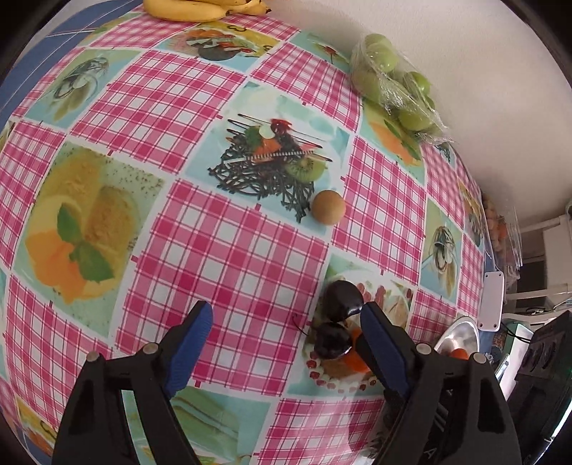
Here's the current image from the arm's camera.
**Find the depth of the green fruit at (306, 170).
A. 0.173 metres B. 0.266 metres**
A

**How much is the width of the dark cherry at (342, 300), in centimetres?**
2.9 centimetres.

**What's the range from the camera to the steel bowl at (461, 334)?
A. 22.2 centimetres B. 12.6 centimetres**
A

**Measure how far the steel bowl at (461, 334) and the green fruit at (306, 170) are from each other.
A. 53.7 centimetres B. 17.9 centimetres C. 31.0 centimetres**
C

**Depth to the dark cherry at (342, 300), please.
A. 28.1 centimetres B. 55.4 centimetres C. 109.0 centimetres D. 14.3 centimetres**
D

